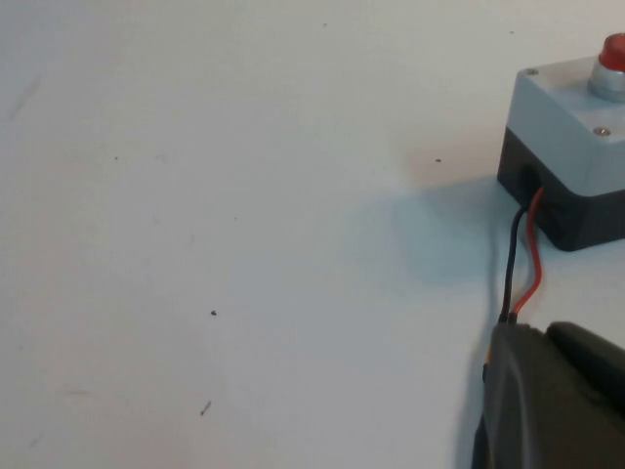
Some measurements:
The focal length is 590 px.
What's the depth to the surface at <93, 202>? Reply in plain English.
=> The surface at <93, 202> is at a depth of 36.6 centimeters.
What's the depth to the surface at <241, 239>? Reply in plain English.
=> The surface at <241, 239> is at a depth of 32.9 centimeters.
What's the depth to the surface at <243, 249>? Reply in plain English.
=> The surface at <243, 249> is at a depth of 32.2 centimeters.
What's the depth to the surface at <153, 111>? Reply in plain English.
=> The surface at <153, 111> is at a depth of 44.3 centimeters.
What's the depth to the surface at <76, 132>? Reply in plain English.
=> The surface at <76, 132> is at a depth of 43.0 centimeters.
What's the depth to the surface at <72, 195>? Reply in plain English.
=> The surface at <72, 195> is at a depth of 37.2 centimeters.
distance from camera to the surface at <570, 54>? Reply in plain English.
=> From the viewpoint of this photo, the surface at <570, 54> is 45.5 centimeters away.
